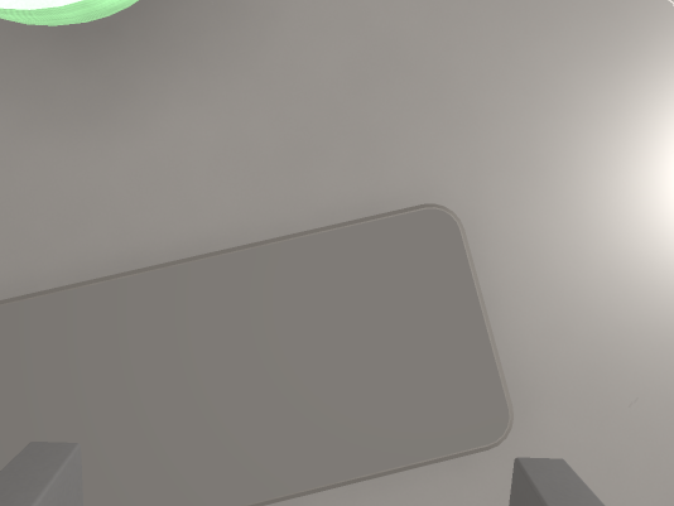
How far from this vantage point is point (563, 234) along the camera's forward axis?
0.633 feet

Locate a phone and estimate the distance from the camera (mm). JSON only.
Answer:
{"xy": [245, 372], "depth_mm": 173}

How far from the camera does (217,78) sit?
0.193 meters

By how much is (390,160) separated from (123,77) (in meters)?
0.093

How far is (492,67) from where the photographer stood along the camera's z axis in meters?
0.199

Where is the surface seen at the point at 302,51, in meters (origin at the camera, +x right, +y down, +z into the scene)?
(-0.012, -0.068, 0.196)

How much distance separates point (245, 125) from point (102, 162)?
0.048 m

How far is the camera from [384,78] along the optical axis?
196 millimetres

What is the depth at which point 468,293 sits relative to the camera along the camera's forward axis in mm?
180

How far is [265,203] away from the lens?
0.189 m

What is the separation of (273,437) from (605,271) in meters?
0.117

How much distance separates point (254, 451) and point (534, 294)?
100 mm

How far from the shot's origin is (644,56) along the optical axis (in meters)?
0.203

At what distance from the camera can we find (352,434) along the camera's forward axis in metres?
0.173

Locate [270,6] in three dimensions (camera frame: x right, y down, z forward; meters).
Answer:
(-0.023, -0.084, 0.198)
